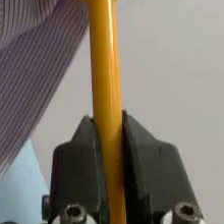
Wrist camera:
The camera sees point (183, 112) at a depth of 0.63 m.
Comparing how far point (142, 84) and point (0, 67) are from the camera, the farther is point (142, 84).
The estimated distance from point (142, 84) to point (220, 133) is 0.16 m.
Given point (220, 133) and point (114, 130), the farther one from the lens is point (220, 133).
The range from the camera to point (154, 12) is 0.67 m.
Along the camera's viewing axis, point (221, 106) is 0.63 m out.
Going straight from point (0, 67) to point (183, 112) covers 0.50 m.
